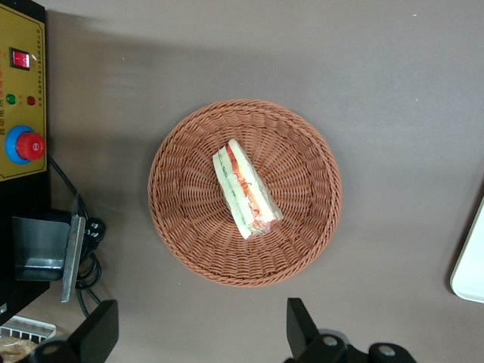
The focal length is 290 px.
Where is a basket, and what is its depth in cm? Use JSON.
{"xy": [174, 190], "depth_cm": 48.7}
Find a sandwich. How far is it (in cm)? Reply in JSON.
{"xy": [246, 190], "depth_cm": 39.7}
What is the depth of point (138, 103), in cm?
48.5
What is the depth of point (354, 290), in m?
0.522
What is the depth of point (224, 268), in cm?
49.1
